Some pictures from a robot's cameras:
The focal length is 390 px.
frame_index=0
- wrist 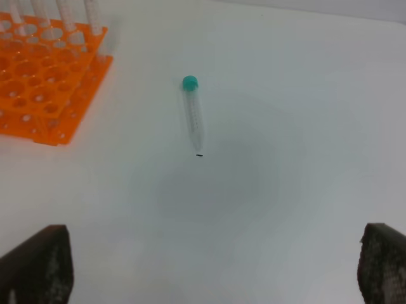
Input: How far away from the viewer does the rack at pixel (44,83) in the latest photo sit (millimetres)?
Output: 459 mm.
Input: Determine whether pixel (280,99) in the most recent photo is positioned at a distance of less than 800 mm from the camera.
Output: Yes.
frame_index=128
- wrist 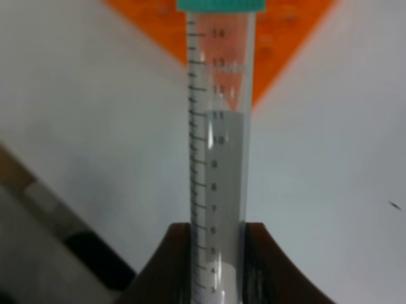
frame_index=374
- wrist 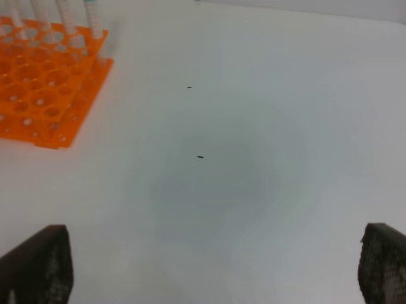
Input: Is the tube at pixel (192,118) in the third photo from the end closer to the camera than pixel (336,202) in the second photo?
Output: No.
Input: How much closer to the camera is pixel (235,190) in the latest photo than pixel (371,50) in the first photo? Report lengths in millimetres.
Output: 181 mm.
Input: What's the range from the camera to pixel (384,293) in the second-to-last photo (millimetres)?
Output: 356 mm.
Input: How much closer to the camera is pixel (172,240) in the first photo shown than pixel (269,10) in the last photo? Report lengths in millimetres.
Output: 295 mm.
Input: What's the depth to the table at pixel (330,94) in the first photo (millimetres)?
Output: 555 mm.
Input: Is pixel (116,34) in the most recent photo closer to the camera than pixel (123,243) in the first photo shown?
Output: No.
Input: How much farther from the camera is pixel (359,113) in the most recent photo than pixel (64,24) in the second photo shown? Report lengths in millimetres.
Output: 100 mm.
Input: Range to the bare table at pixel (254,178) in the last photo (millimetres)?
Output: 458 mm.
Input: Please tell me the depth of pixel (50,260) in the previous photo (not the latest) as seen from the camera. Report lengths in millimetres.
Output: 417 mm.
